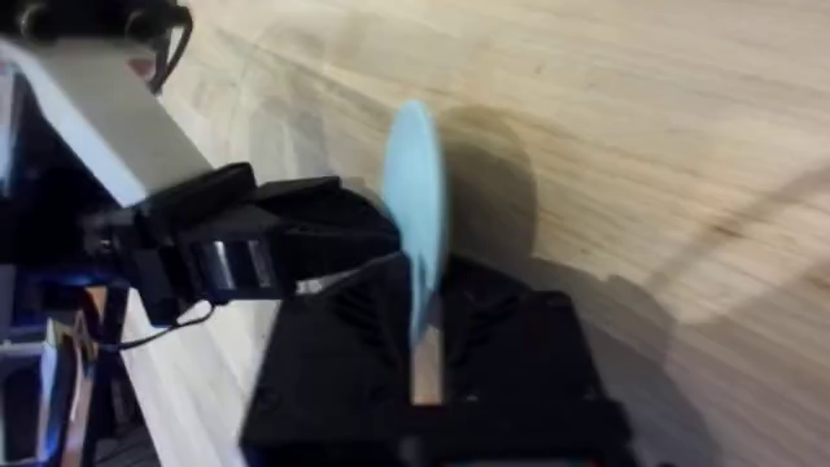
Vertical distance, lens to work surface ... 18 centimetres
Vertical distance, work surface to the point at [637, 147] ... 0 centimetres
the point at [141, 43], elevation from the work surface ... 10 centimetres
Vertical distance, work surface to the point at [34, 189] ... 15 centimetres
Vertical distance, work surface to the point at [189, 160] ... 9 centimetres
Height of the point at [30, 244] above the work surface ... 15 centimetres
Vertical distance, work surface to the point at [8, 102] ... 17 centimetres
